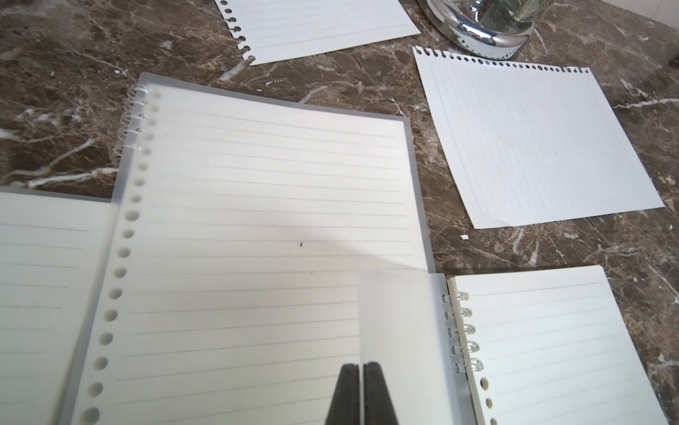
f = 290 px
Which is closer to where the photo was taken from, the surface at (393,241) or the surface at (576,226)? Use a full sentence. Comparing the surface at (393,241) with the surface at (576,226), the nearer to the camera is the surface at (393,241).
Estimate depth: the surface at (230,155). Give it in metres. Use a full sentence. The surface at (230,155) appears at a camera distance of 0.19 metres.
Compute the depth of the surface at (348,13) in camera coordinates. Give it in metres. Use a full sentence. Measured from the camera, the surface at (348,13) is 0.28 metres away.
